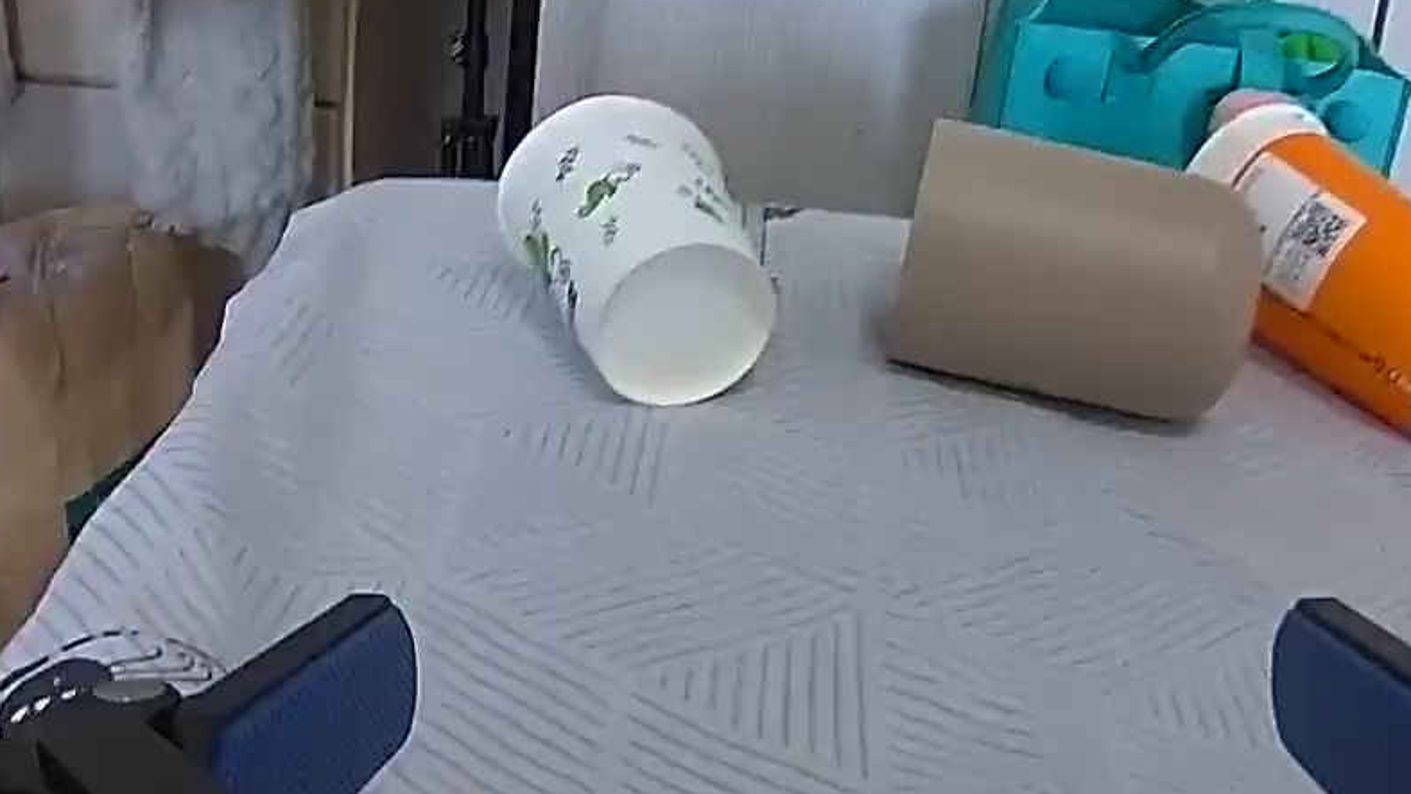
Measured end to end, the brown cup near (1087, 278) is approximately 10 centimeters.
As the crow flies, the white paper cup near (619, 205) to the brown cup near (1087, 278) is 13 centimeters.
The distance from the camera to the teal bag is 84 centimeters.
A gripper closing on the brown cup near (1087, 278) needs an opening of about 7 centimeters.
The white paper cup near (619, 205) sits 36 centimeters from the camera.
